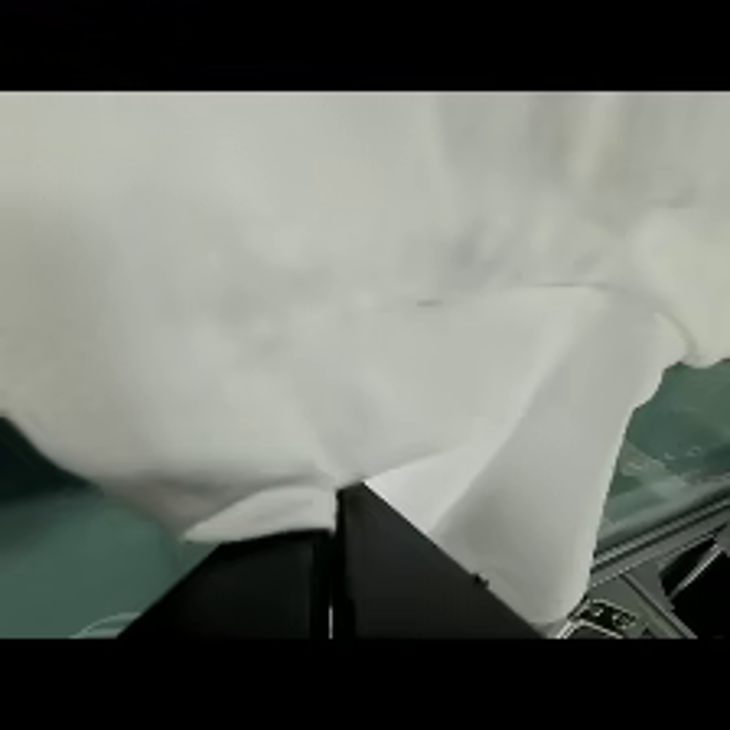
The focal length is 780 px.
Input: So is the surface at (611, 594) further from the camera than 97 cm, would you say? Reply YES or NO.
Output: NO
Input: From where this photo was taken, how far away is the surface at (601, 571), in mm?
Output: 431 mm
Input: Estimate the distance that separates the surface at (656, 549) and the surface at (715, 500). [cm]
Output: 7 cm
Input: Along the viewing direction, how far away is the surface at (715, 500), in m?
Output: 0.53 m
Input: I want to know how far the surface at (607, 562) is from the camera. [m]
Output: 0.44 m
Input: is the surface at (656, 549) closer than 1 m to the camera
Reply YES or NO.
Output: YES
